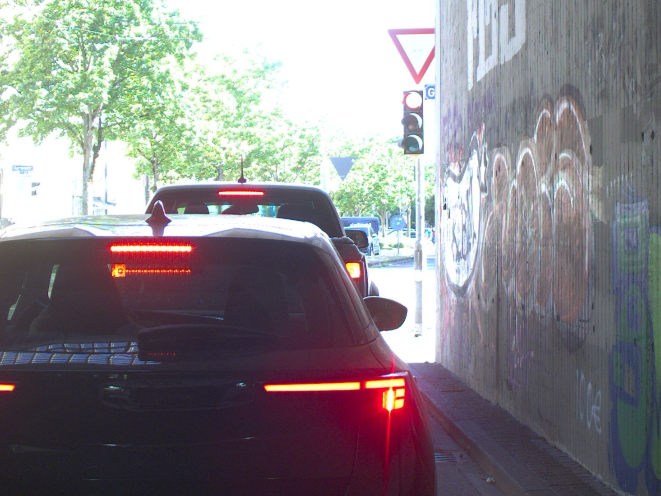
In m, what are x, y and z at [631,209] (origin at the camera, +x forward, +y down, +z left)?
(8.01, -0.20, -1.55)

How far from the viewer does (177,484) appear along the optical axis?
430 centimetres

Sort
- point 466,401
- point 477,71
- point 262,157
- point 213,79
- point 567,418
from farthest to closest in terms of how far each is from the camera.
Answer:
point 262,157, point 213,79, point 477,71, point 466,401, point 567,418

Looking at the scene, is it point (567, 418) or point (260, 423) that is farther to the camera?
point (567, 418)

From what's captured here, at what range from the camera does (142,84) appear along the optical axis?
58262 millimetres

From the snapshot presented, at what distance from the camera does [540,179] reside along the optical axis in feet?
35.1

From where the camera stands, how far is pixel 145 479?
419 centimetres

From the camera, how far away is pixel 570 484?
28.2ft

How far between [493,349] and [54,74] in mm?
43253

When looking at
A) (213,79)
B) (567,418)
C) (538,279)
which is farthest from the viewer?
(213,79)

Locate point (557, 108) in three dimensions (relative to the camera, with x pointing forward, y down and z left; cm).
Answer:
(1001, -90, -147)

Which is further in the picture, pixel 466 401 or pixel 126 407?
pixel 466 401

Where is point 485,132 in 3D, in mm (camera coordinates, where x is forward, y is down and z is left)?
(13353, -985, -1336)

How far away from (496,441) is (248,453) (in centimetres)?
628

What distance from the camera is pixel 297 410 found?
14.5ft

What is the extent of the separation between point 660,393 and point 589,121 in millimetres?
2172

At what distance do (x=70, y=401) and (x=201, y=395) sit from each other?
367 mm

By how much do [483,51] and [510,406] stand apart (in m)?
3.29

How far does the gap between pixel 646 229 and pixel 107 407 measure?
3.99 meters

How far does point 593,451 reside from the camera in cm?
896

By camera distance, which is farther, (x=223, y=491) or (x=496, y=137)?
(x=496, y=137)

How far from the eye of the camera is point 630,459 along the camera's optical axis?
802cm

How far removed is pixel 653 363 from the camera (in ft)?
24.6
